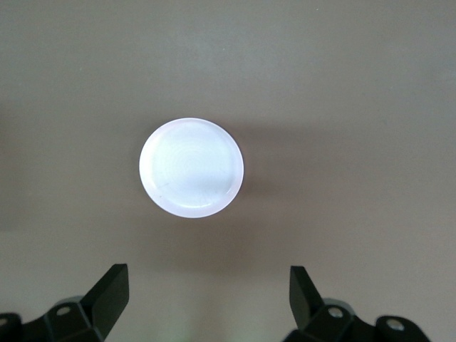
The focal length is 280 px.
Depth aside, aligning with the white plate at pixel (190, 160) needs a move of 57 mm left and 41 mm up.
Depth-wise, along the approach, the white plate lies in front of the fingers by 346 mm.
